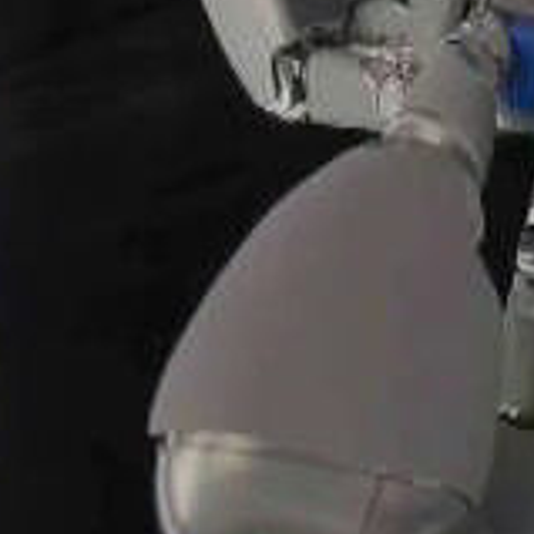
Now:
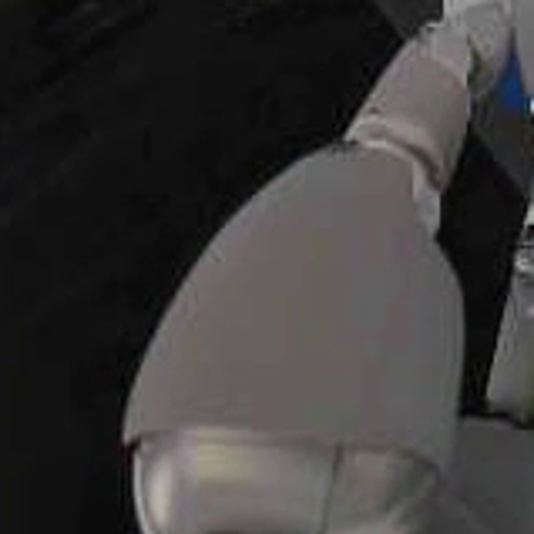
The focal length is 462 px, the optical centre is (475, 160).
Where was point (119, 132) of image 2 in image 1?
[210, 89]
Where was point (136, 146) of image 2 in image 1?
[225, 108]
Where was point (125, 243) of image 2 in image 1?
[197, 200]
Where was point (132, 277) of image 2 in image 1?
[197, 235]
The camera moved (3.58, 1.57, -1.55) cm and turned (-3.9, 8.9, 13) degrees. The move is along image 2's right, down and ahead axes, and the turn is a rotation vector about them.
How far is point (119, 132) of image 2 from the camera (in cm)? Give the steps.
Match in image 1: (210, 89)
Lens distortion: too large to triangulate
Estimated depth ≈ 86.9 cm
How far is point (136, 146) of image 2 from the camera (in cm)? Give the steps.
Match in image 1: (225, 108)
Lens distortion: too large to triangulate
Estimated depth ≈ 84.4 cm
